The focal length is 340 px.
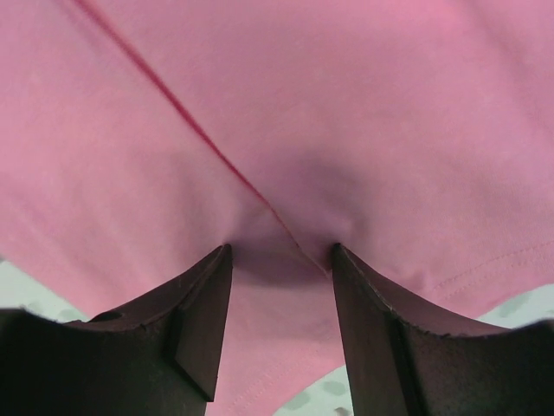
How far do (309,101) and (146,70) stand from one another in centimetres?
5.7

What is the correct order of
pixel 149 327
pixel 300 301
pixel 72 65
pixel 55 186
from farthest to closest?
pixel 300 301
pixel 55 186
pixel 72 65
pixel 149 327

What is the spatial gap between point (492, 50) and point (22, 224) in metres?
0.192

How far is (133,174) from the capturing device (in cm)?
13.5

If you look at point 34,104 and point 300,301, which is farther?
point 300,301

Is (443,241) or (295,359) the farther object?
(295,359)

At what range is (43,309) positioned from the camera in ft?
0.564

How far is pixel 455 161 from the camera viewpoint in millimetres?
128

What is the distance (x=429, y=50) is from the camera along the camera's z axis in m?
0.110

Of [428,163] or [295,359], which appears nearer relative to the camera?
[428,163]

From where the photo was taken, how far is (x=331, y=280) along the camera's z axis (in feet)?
0.511

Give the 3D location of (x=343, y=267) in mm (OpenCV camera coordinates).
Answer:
(22, 20, 124)

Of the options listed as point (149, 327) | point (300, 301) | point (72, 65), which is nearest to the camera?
point (149, 327)

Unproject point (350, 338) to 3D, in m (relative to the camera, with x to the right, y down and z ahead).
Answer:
(0.021, 0.040, 0.110)

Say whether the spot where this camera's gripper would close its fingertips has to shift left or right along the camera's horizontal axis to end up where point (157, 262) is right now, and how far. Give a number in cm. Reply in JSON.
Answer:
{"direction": "left", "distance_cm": 5.6}

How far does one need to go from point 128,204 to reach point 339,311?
0.096 meters

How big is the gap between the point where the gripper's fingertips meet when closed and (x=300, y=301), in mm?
29

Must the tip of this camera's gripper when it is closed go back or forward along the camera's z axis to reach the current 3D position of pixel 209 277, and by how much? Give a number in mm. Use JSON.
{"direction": "back", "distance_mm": 44}

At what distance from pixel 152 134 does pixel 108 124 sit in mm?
16

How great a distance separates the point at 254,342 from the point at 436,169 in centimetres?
12.2

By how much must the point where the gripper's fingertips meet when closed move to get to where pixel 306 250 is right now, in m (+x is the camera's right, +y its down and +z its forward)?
(0.011, -0.002, -0.002)

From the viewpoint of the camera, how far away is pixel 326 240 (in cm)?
14.4

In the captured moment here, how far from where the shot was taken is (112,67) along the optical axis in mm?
115

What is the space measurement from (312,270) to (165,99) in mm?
92

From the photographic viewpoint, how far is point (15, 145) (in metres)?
0.128

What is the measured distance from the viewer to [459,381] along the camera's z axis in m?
0.049

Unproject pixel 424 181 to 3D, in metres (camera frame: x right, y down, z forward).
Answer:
(0.055, -0.012, 0.133)
